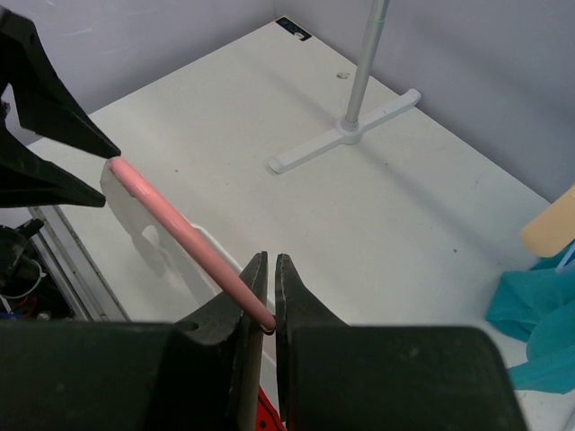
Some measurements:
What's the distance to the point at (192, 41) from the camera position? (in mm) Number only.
835
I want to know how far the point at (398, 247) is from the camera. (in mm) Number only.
604
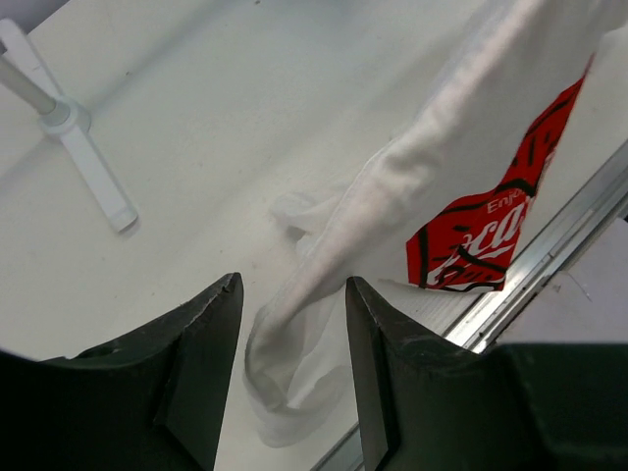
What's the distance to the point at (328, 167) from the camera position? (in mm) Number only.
476
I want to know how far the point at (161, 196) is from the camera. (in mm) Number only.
487
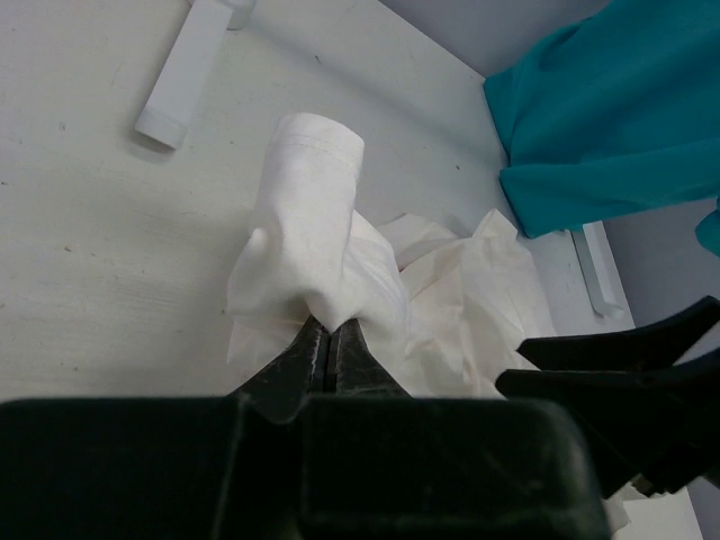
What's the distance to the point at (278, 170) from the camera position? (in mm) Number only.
147
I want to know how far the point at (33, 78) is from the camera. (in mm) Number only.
268
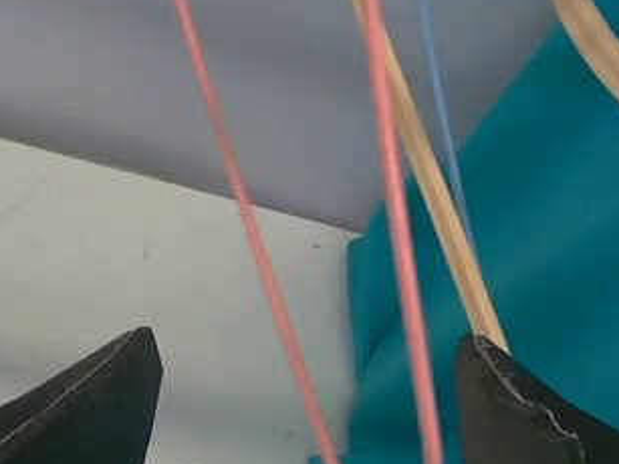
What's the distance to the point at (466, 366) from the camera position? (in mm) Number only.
137
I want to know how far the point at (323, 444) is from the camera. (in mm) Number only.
500
